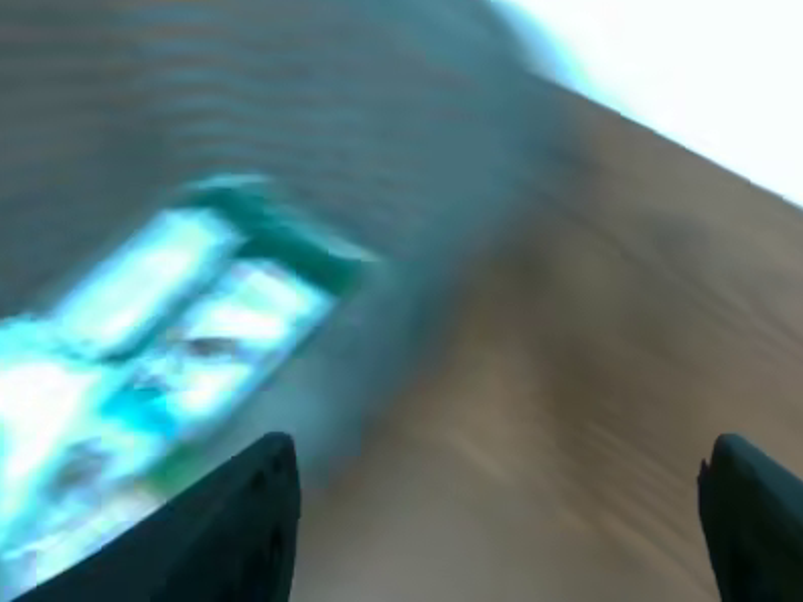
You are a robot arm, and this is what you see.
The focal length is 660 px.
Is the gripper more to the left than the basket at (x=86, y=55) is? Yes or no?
No

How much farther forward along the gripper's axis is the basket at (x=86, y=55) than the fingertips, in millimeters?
About 304 mm

